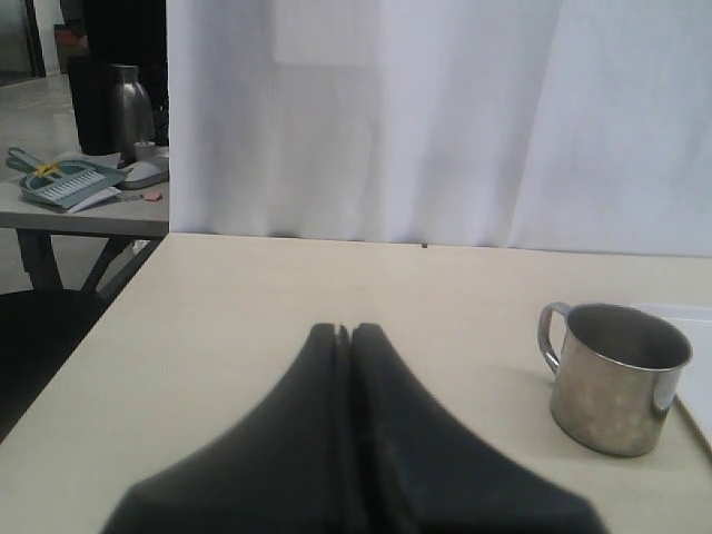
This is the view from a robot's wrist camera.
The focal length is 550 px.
Q1. Which has the larger depth value, the side table at column 83, row 221 or the spot at column 530, row 323?
(A) the spot at column 530, row 323
(B) the side table at column 83, row 221
A1. B

Q2. Please tell me the depth of the spot at column 279, row 425 as seen from the camera.
(A) 0.053 meters
(B) 0.074 meters
(C) 0.105 meters
A2. B

Q3. What's the distance to the spot at column 573, row 46 from the camera position?
(A) 0.592 meters
(B) 0.420 meters
A3. A

Q4. What's the z-distance of the spot at column 654, row 196 from the camera?
(A) 1.412 meters
(B) 0.666 meters
A4. B

Q5. From this vantage point, how far off is the spot at column 527, row 45?
(A) 1.664 meters
(B) 0.593 meters
(C) 1.180 meters
(D) 0.836 meters
A5. B

Q6. Could you estimate how far the spot at column 457, row 117 is from the camera?
(A) 0.327 meters
(B) 0.630 meters
A6. B

Q7. What distance separates the spot at column 573, row 46 from the side table at column 83, row 221?
(A) 0.146 meters
(B) 0.314 meters
(C) 0.067 meters
(D) 0.679 meters
A7. D

